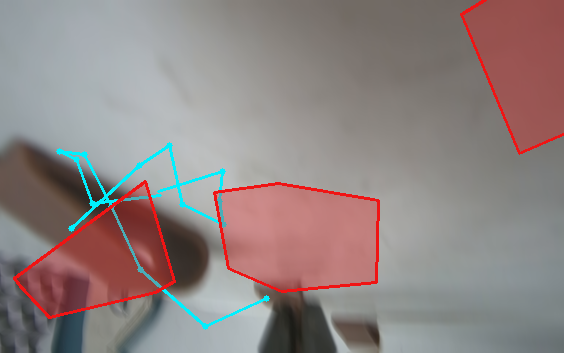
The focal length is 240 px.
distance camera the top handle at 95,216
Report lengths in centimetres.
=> ~4.5 cm
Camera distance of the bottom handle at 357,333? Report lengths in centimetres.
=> ~14.5 cm
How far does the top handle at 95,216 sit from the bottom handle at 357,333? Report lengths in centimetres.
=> ~15.0 cm
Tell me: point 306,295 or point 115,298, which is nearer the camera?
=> Point 306,295
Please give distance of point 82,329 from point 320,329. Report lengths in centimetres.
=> ~45.9 cm
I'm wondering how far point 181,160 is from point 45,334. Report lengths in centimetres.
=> ~67.1 cm
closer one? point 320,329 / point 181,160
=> Point 181,160
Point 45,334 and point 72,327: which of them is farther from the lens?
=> Point 45,334
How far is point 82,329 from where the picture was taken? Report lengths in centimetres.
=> ~36.7 cm
